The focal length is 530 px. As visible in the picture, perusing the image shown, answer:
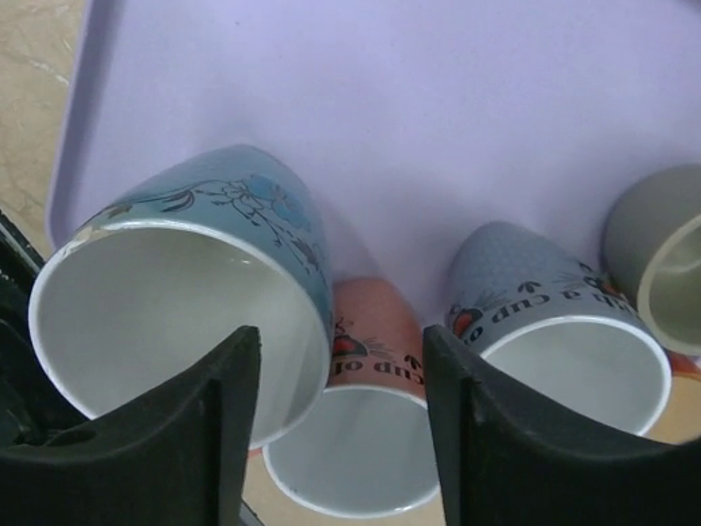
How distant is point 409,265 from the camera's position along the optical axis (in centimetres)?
24.7

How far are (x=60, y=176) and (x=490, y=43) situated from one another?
0.182 m

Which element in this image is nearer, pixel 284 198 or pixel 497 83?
pixel 284 198

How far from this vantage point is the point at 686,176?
208 mm

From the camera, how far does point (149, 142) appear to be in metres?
0.222

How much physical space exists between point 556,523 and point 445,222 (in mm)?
187

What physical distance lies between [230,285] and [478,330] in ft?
0.356

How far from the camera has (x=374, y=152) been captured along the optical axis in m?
0.222

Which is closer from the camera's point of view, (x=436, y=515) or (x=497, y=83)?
(x=497, y=83)

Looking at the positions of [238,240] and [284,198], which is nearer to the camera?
[238,240]

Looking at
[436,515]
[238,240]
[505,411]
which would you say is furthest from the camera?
[436,515]

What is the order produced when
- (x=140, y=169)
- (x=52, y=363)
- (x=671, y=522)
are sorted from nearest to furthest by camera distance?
1. (x=671, y=522)
2. (x=52, y=363)
3. (x=140, y=169)

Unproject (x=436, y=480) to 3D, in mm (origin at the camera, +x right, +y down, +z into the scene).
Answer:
(32, 80, 193)

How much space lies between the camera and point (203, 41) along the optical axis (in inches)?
7.98

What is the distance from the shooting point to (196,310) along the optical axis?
205mm

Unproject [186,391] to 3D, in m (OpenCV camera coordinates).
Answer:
(-0.029, 0.023, 0.093)

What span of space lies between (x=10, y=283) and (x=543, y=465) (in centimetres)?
27.5

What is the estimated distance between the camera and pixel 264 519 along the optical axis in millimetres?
346

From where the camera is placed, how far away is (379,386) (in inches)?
6.68

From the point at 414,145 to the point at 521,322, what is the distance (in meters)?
0.093

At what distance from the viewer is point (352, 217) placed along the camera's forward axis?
23.7cm

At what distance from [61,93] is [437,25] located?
6.01 inches

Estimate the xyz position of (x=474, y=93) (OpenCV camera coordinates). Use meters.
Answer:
(0.049, -0.066, 0.210)
